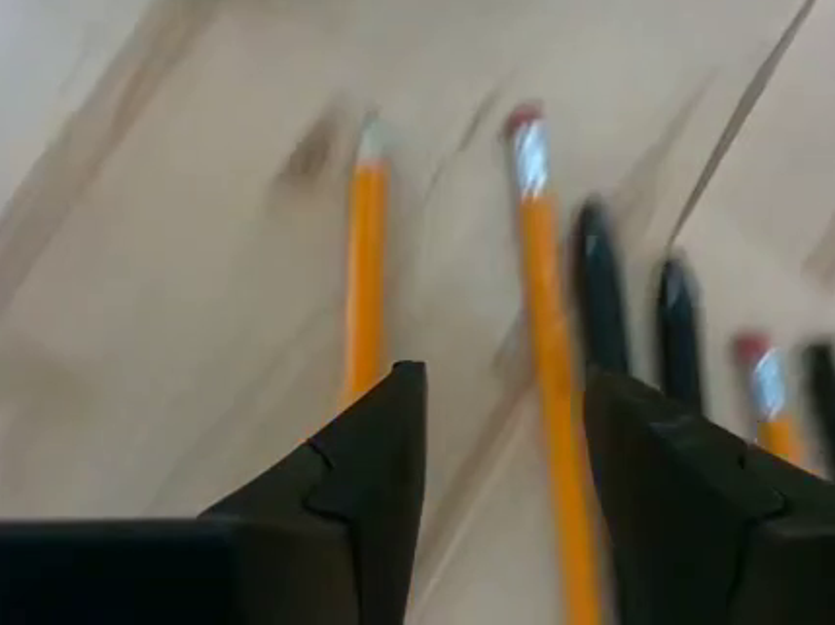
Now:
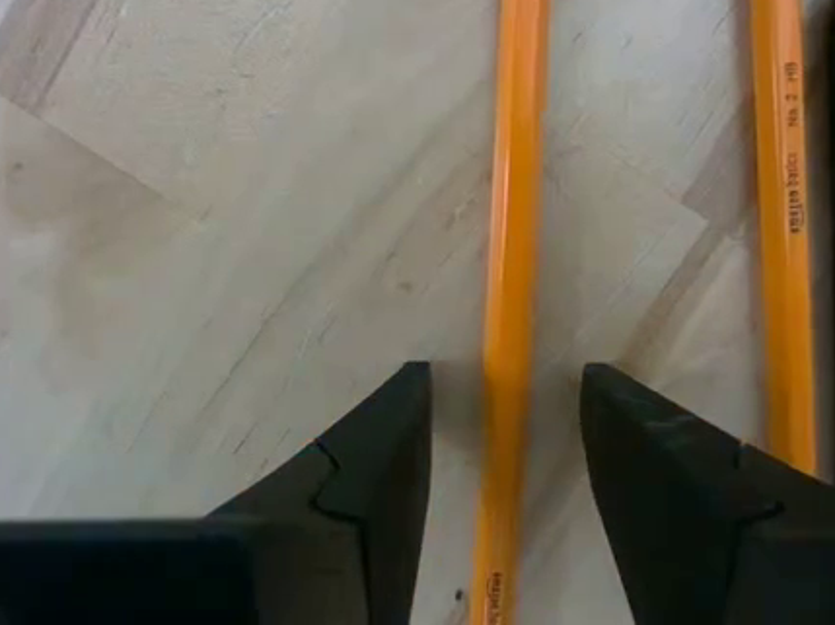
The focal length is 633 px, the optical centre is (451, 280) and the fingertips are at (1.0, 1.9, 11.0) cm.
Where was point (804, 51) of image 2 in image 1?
[563, 269]
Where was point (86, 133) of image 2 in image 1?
[40, 329]
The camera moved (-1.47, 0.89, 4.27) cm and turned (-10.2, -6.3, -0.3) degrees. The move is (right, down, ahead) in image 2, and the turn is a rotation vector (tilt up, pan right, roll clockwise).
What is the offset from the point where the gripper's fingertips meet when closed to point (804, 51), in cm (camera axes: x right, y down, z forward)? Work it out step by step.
Match in image 1: (563, 269)
Lens distortion: small
Corrected for the turn = (563, 269) rotated by (10.2, 6.3, 0.3) degrees = (640, 154)
Disparity in x = 640 - 804 = -164 px
Pixels from centre = 640 - 451 = 189 px
Depth = (focal length * move right - pixels from centre * move ahead) / disparity = (633 * (-1.47) - 189 * 4.27) / (-164) = (-930.51 - 807.03) / (-164) = -1737.54 / (-164) = 10.6 cm
Right of the camera = (x - centre x) * depth / focal length = (804 - 451) * 10.6 / 633 = 5.9 cm
Down from the camera = (y - centre y) * depth / focal length = (51 - 280) * 10.6 / 633 = -3.8 cm
Offset = (right, down, depth) - fingertips = (5.9, -3.8, 10.6) - (1.0, 1.9, 11.0) = (4.9, -5.7, -0.4) cm
Would the fingertips close on that exact spot? no
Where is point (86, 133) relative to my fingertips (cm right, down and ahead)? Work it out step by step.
Match in image 1: (40, 329)
Lens distortion: small
Corrected for the turn = (40, 329) rotated by (10.2, 6.3, 0.3) degrees = (132, 214)
Disparity in y = 214 - 133 = 81 px
Pixels from centre = 214 - 280 = -66 px
Depth = (focal length * move down - pixels from centre * move ahead) / disparity = (633 * 0.89 - (-66) * 4.27) / 81 = (563.37 - (-281.82)) / 81 = 845.19 / 81 = 10.4 cm
Right of the camera = (x - centre x) * depth / focal length = (86 - 451) * 10.4 / 633 = -6.0 cm
Down from the camera = (y - centre y) * depth / focal length = (133 - 280) * 10.4 / 633 = -2.4 cm
Offset = (right, down, depth) - fingertips = (-6.0, -2.4, 10.4) - (1.0, 1.9, 11.0) = (-7.0, -4.3, -0.6) cm
Would the fingertips close on that exact spot? no
